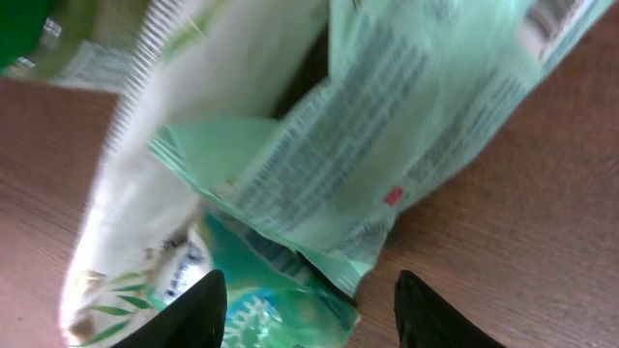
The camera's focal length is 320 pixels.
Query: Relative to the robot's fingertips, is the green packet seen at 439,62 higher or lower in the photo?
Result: higher
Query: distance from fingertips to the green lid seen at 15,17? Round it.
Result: 11 cm
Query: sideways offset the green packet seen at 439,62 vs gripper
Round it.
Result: 3 cm to the right
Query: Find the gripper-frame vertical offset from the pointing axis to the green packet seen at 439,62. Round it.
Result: 7 cm up
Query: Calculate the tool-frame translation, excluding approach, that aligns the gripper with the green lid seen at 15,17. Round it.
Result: 7 cm to the left; 7 cm up
